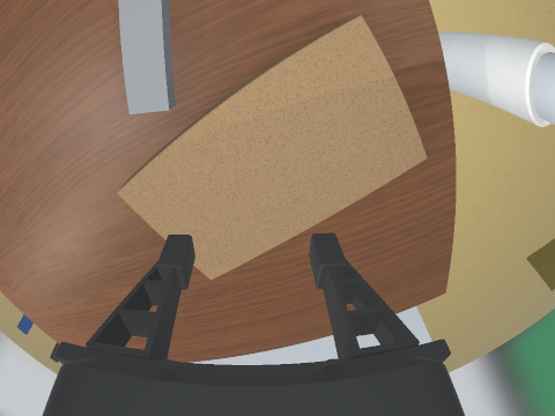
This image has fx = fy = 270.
[INFO] estimated depth of the surface at [315, 142]: 7.0 inches.
[INFO] the block at [147, 54] observed depth: 5.6 inches.
[INFO] the block at [147, 54] to the box at [281, 151] dist: 4.4 inches.
[INFO] the box at [281, 151] depth from viewpoint: 7.0 inches.
